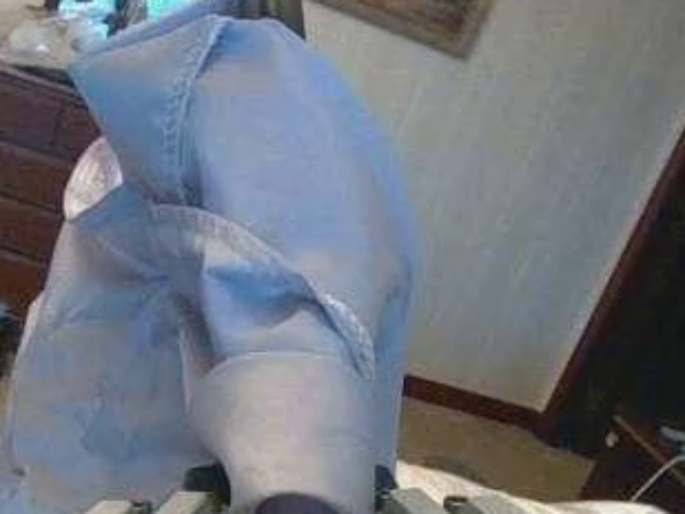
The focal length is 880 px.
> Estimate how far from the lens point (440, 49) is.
around 340.0 centimeters
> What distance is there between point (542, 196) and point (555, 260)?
around 29.2 centimeters
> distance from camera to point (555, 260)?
around 378.6 centimeters
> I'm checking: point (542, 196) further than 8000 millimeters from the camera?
no
